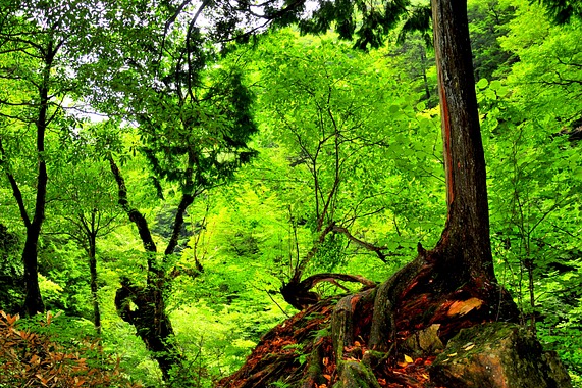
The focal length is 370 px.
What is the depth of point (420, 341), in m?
2.87
